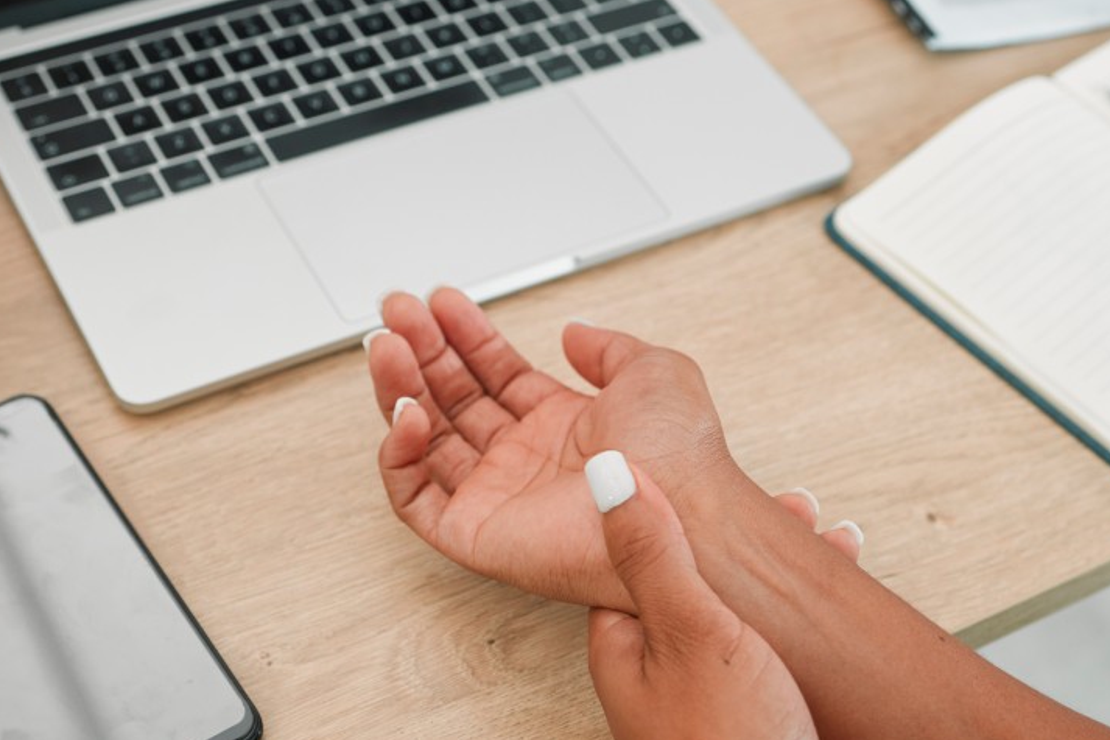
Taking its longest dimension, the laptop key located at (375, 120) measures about 3.4 inches.
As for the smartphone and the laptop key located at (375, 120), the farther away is the laptop key.
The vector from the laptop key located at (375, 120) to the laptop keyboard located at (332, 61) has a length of 1.4 inches.
